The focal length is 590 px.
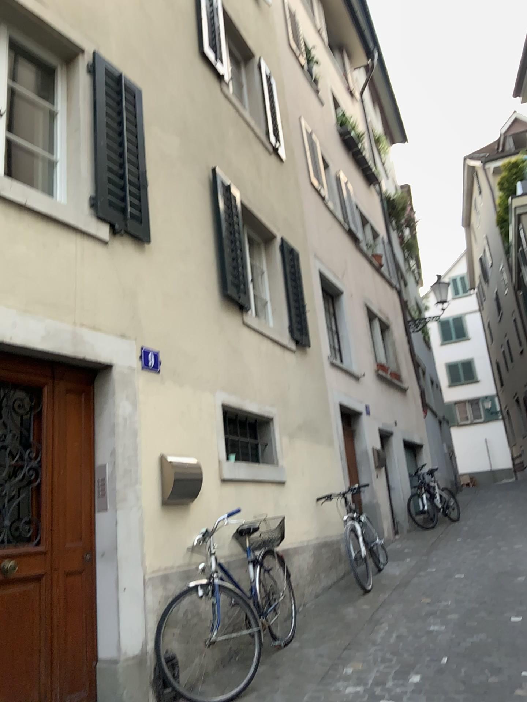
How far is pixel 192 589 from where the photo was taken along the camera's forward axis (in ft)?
12.2

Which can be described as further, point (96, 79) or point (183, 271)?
point (183, 271)

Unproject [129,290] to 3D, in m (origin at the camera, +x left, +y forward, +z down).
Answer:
(0.95, 4.11, -0.41)

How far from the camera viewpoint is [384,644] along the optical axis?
4172mm

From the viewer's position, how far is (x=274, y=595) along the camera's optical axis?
4.53 m

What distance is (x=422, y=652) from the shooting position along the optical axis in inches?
155

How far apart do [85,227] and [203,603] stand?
2.58m

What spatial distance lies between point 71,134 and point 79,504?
99.8 inches

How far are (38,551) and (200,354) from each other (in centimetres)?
207

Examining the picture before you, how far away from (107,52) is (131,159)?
883mm

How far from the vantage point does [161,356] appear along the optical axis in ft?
14.2

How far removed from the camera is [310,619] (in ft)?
16.3

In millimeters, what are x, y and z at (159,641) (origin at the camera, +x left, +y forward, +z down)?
(627, 3506, 1744)

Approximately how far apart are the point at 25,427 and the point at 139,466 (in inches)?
30.6

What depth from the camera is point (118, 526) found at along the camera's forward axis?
3.56 meters

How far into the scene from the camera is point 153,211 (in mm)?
4574

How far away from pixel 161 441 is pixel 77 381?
0.72 metres

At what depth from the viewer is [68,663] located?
3229 mm

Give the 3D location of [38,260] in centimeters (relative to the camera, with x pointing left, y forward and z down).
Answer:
(133, 347, -52)
